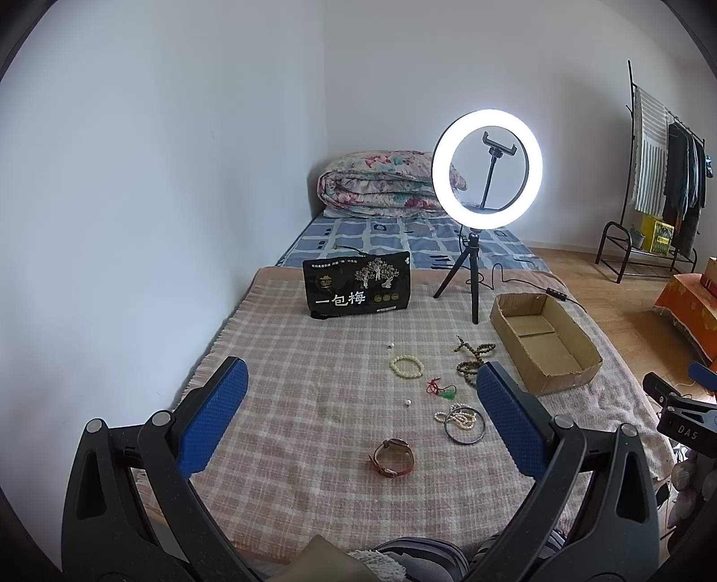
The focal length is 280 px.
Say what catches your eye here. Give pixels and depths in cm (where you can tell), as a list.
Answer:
- black snack bag (357,289): 61.5 cm
- pearl strand (464,423)
- red-strap watch (393,458): 33.6 cm
- cream bead bracelet (407,366)
- checked blanket (291,403): 42.3 cm

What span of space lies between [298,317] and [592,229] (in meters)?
2.401

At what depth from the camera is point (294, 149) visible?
1.058 m

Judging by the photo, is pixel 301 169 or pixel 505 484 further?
pixel 301 169

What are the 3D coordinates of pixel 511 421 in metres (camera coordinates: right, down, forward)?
(0.052, 0.047, 0.075)

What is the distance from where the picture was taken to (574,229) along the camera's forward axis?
1.715 m

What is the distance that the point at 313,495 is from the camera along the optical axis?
0.283m

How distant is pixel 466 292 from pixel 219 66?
871 millimetres

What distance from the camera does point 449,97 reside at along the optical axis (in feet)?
4.604

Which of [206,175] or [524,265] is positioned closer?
[206,175]

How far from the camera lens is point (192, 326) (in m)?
0.495

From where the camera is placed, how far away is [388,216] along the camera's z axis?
136.8 centimetres

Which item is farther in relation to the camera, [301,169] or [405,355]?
[301,169]

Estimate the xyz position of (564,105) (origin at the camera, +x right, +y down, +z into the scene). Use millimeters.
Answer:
(1488, -1283, 1258)

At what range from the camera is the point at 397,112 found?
58.95 inches

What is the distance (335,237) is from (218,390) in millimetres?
1079

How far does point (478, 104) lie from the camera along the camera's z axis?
1.402 metres

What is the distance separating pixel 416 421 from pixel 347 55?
190.8 centimetres
